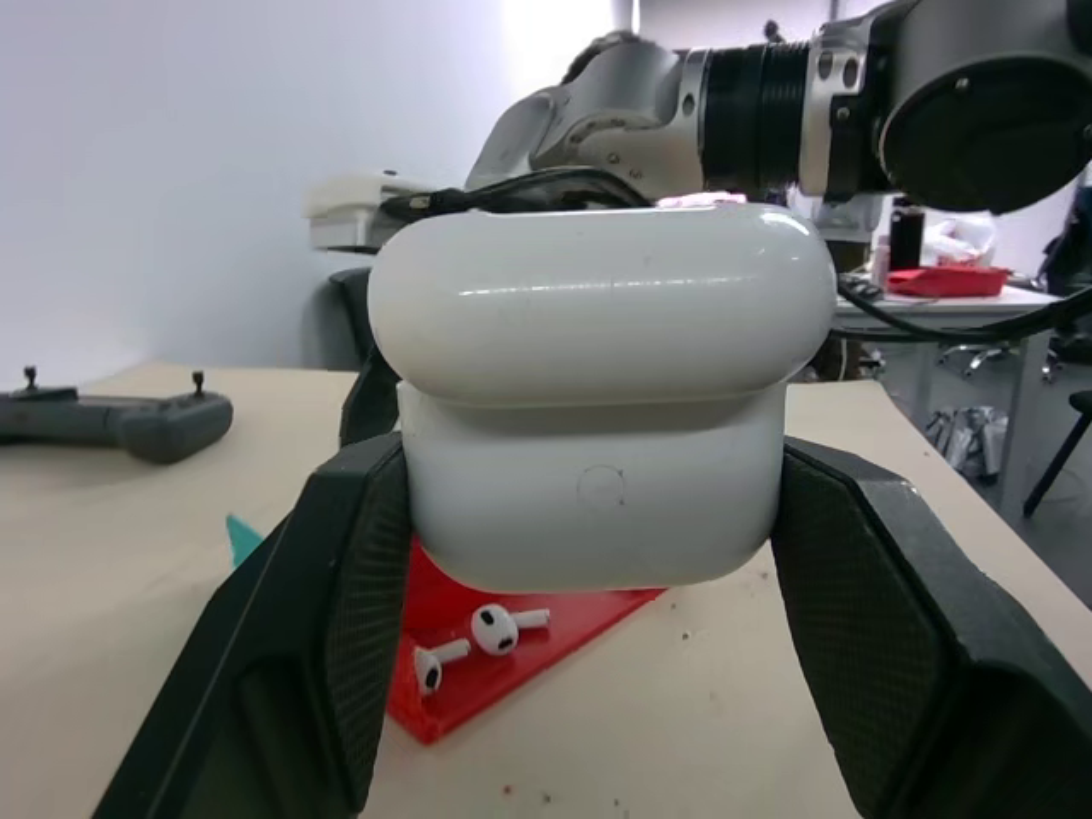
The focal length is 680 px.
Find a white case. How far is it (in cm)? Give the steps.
Position in the image: (599, 410)
Endpoints: (400, 405), (786, 394)
Apparent span = √((786 − 400)² + (405 − 394)²) = 386 px
True span ≈ 5.0 cm
Depth = focal length × true span ÷ apparent span = 680 × 5.0 ÷ 386 = 8.8 cm
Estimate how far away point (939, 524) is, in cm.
6.8
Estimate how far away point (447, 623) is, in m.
0.288
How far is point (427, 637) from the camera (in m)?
0.279
